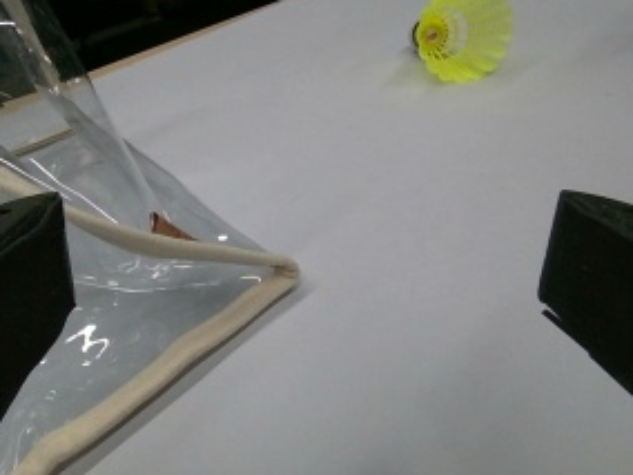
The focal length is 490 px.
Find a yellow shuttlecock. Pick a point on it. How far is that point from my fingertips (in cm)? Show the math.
Where the fingertips would meet: at (315, 216), depth ≈ 11.2 cm
Yellow shuttlecock: at (464, 27), depth ≈ 33.1 cm
Ahead = object depth - fingertip depth = 33.1 - 11.2 = 21.9 cm
Right of the fingertips ≈ 12.3 cm
Down from the fingertips ≈ -12.6 cm
Total distance = sqrt(ahead^2 + right^2 + down^2) = sqrt(21.9^2 + 12.3^2 + (-12.6)^2) = 28.1 cm
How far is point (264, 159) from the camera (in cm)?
28.1
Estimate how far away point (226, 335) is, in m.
0.176
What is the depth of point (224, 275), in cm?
20.3
